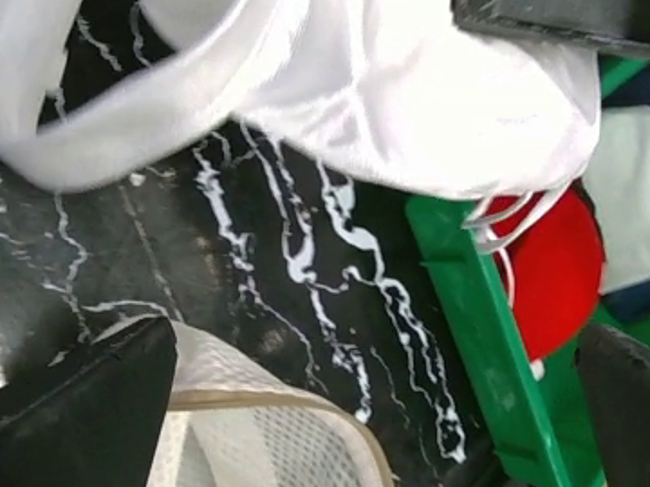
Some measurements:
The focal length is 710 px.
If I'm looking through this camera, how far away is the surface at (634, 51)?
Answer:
Roughly 223mm.
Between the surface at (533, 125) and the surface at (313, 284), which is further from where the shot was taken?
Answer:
The surface at (313, 284) is deeper.
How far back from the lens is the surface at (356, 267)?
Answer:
It's 411mm away.
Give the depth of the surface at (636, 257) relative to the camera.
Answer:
Somewhere near 533mm.
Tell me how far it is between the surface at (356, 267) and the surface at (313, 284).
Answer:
That's roughly 33mm.
